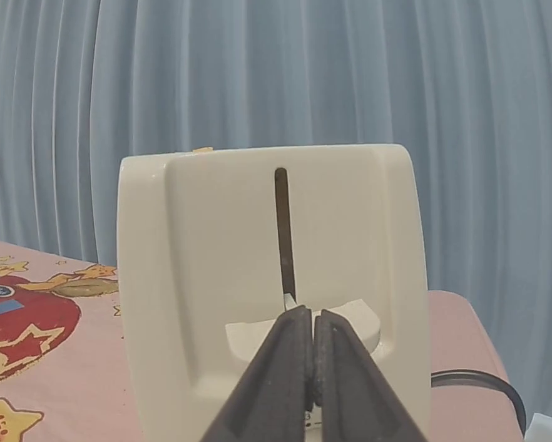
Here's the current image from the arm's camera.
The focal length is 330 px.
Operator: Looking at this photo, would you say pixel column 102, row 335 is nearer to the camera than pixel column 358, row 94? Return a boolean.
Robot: True
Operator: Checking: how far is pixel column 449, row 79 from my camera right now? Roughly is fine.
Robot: 67 centimeters
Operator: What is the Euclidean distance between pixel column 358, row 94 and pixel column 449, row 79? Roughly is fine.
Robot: 24 centimeters
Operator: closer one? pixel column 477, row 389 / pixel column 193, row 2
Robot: Pixel column 477, row 389
